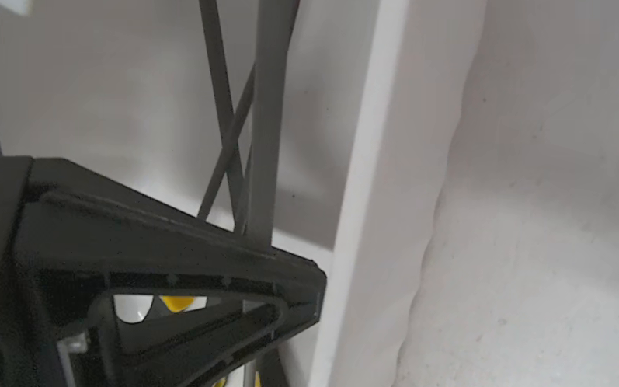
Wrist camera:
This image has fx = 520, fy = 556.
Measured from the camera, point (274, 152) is 147 mm away.
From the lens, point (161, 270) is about 122 mm away.
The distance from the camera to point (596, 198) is 138 mm.
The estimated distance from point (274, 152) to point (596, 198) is 84 mm.
